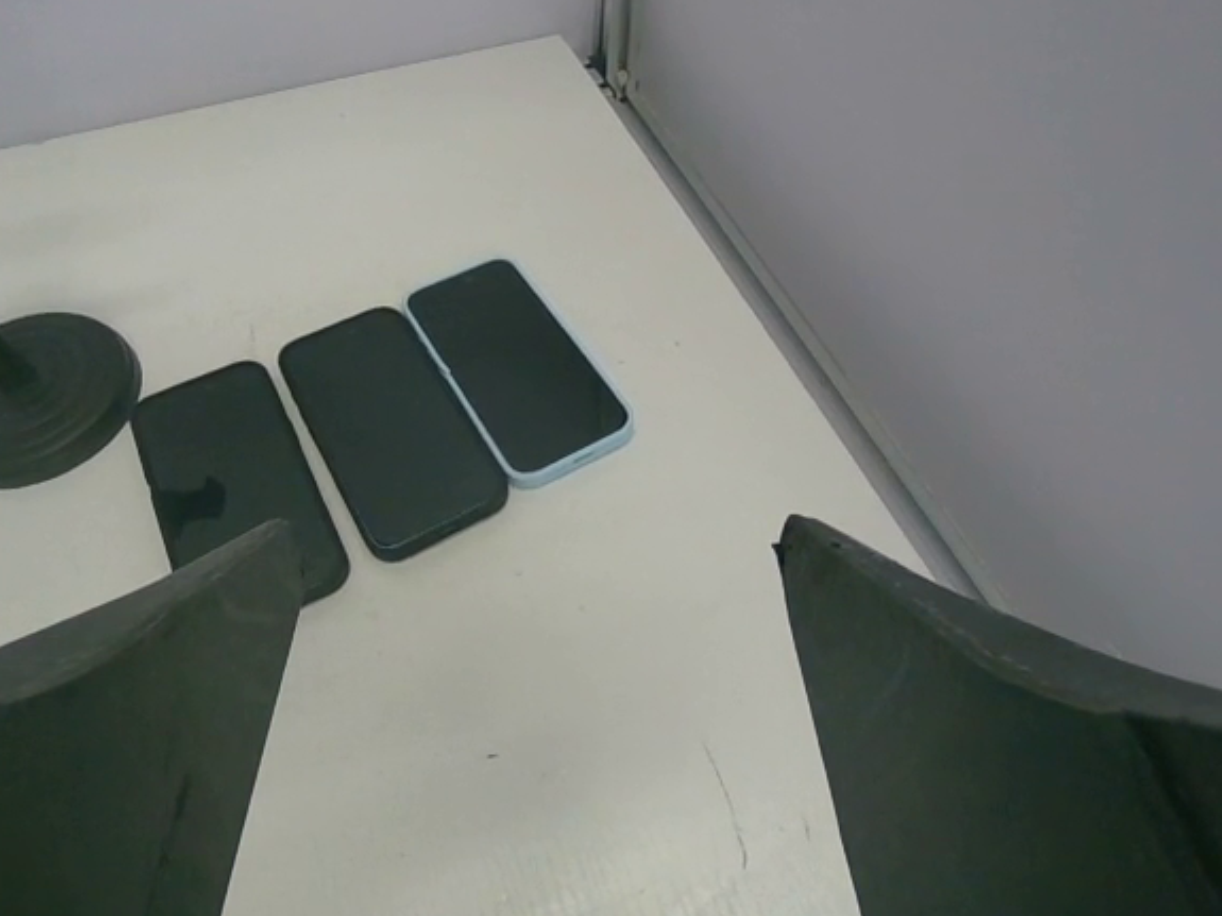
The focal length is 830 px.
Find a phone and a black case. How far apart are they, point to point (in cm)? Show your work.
Phone: pixel (222, 460), depth ≈ 41.8 cm
Black case: pixel (406, 455), depth ≈ 41.7 cm
Gap across the image ≈ 9.4 cm
Depth gap = 41.8 − 41.7 = 0.1 cm
Total distance = √(gap across the image² + depth gap²) = √(9.4² + 0.1²) = 9.4 cm
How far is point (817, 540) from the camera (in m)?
0.132
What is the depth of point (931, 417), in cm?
44.9
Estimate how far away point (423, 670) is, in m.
0.365
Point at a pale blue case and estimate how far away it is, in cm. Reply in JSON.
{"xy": [525, 481], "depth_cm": 41.2}
